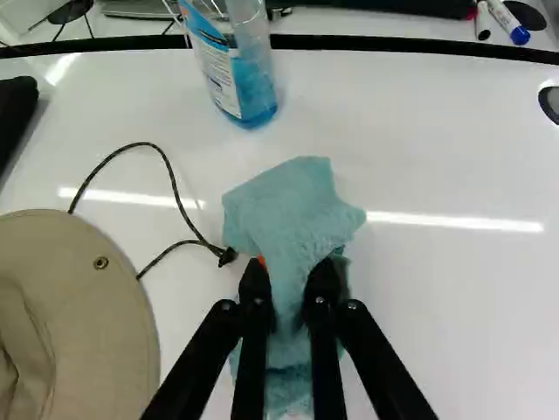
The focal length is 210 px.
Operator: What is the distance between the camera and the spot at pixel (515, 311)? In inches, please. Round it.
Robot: 7 in or so.
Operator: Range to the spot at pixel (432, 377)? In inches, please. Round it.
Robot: Around 7 in.
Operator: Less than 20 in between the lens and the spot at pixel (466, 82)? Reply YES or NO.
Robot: YES
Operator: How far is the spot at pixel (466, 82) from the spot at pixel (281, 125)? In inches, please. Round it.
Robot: roughly 11 in
